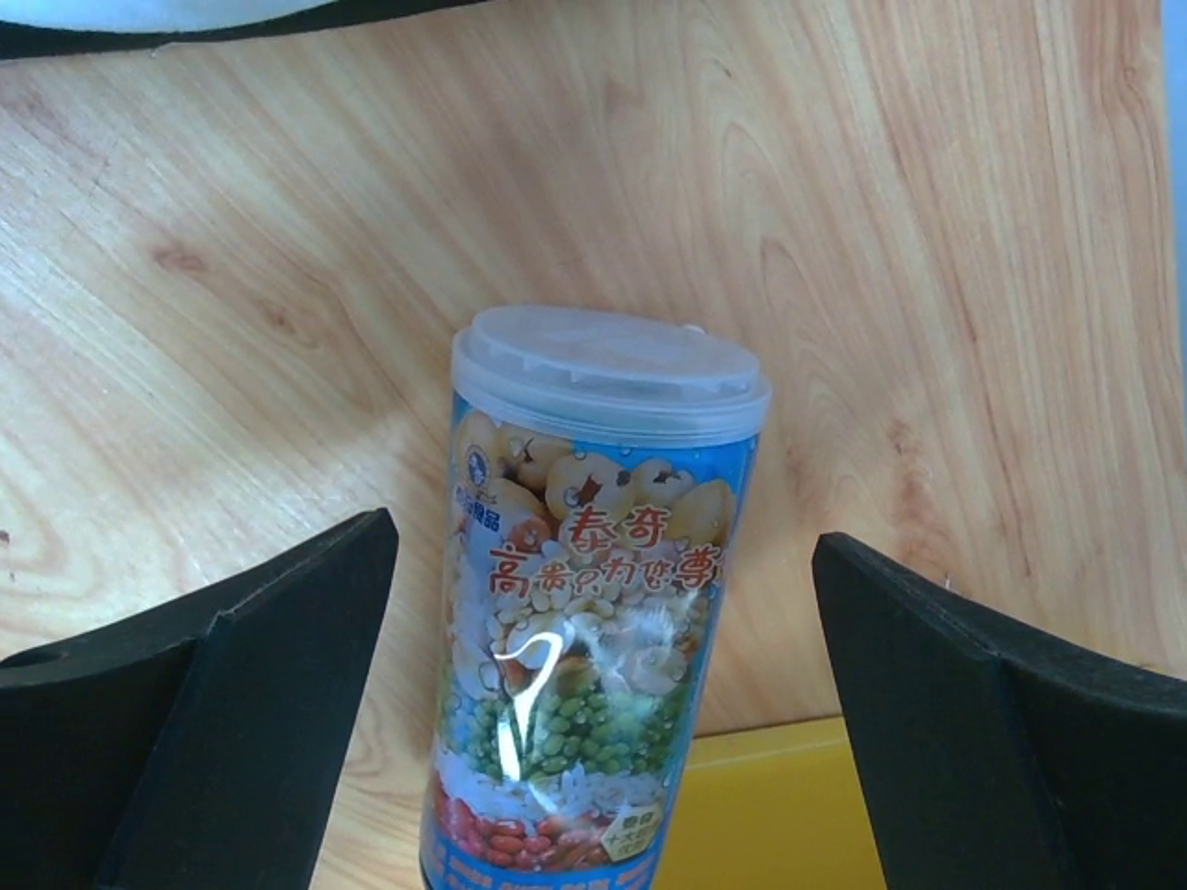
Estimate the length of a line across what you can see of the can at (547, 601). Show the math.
Real span ≈ 5.6 cm
Edge pixels: (444, 595), (718, 612)
Span in the image = √((718 - 444)² + (612 - 595)²) = 275 px
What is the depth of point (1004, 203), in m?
0.224
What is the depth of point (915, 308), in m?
0.225
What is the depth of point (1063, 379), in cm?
26.7
